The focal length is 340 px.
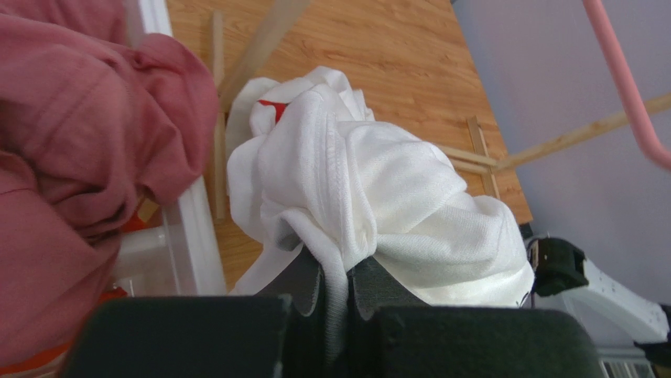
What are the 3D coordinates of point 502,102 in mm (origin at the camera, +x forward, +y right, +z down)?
(889, 427, -237)

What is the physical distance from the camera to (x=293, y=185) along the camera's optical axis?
0.12m

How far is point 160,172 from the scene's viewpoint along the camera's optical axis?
191 millimetres

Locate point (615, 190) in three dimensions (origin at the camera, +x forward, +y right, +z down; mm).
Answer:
(743, 608, -3)

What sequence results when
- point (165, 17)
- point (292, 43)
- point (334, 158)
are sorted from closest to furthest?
point (334, 158), point (165, 17), point (292, 43)

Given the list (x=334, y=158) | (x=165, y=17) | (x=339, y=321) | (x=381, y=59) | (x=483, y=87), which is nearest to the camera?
(x=339, y=321)

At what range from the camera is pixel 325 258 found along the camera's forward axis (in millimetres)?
99

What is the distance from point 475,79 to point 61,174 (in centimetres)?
97.6

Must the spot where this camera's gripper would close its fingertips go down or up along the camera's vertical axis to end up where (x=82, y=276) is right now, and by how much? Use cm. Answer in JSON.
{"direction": "down", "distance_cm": 2.3}

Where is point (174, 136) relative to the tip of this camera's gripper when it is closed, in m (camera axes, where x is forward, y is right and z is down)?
(0.042, -0.093, -0.051)

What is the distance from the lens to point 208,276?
8.03 inches

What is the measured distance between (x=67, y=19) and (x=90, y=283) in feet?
0.59

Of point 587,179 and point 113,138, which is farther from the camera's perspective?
point 587,179

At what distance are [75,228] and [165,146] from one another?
6.0cm

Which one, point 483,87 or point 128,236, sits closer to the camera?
point 128,236

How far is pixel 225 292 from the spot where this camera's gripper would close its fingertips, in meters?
0.10

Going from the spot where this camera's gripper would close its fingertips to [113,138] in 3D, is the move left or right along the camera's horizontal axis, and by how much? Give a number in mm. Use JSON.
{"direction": "left", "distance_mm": 103}

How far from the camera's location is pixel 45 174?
157mm

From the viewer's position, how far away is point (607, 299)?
555 millimetres

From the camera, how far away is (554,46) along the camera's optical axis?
78.7cm

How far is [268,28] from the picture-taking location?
0.28 meters

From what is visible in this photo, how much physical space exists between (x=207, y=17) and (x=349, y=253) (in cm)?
47.2

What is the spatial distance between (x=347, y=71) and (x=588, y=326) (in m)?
0.81

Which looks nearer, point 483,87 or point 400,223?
point 400,223

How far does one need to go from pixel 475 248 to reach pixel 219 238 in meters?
0.30

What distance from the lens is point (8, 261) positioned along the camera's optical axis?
0.477 ft

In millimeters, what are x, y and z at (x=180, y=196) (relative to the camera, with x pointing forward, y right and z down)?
(209, -99, 3)
